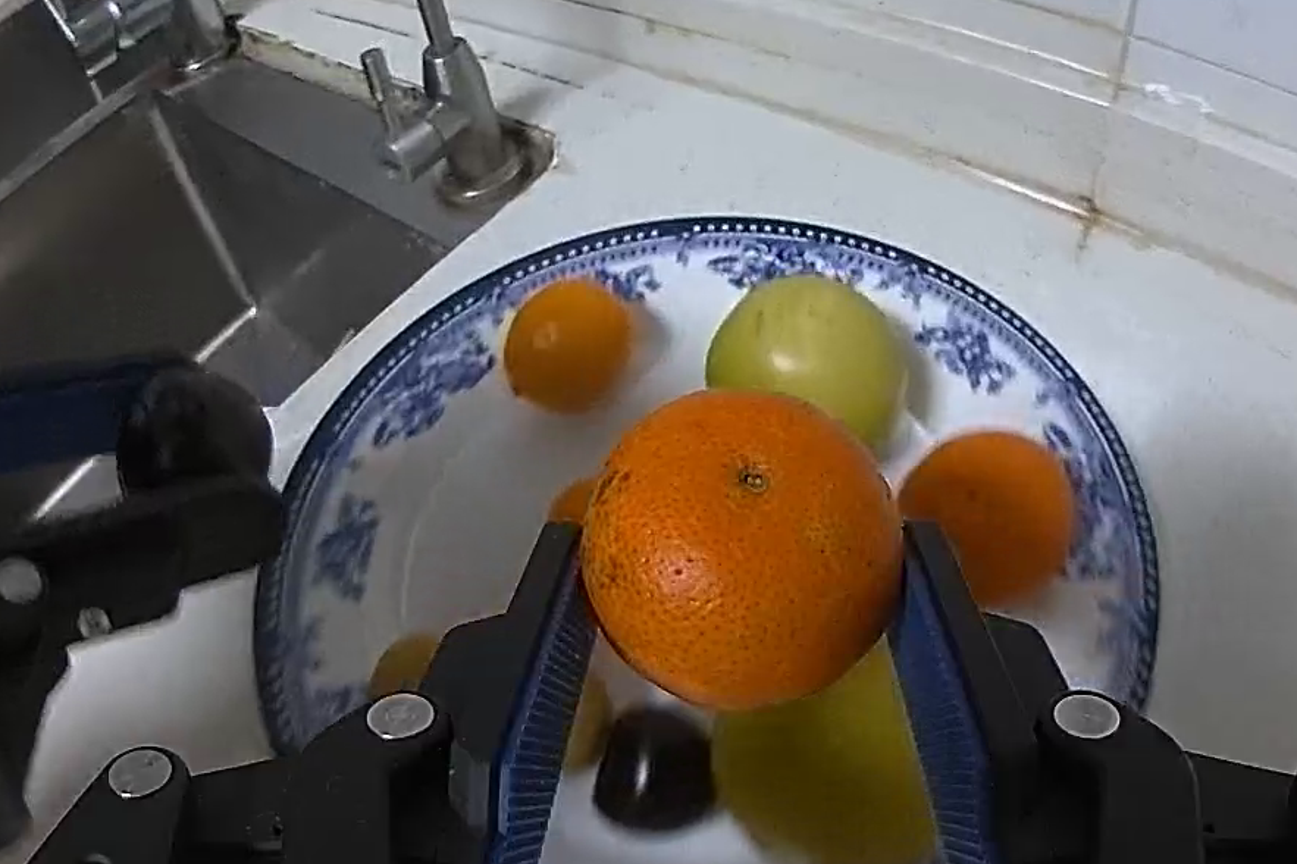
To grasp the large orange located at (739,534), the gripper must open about 4.0cm.
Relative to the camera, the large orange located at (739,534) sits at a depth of 10.4cm.
